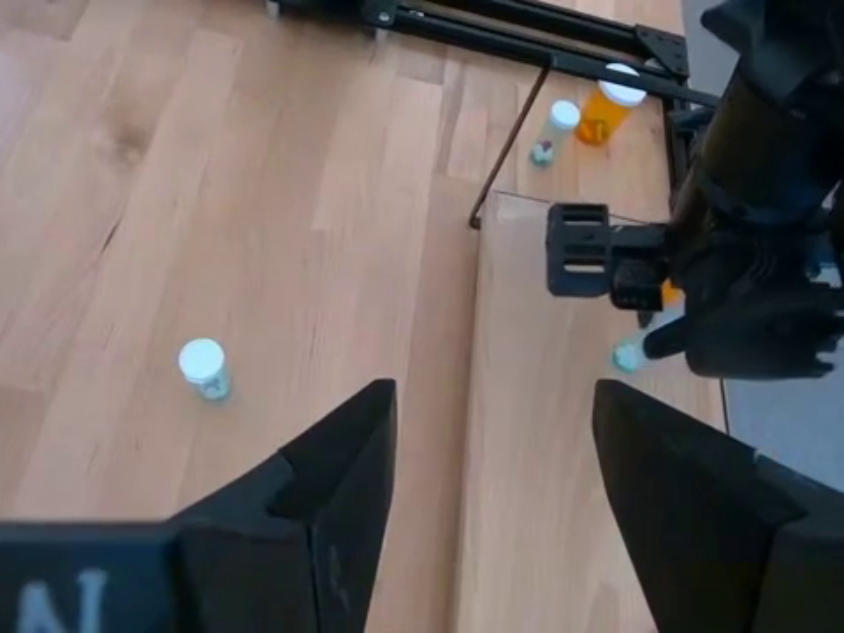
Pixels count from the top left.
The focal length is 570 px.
> hey which is nearer the gripper tips, the white cap at column 201, row 354 or the small bottle at column 561, row 122?
white cap
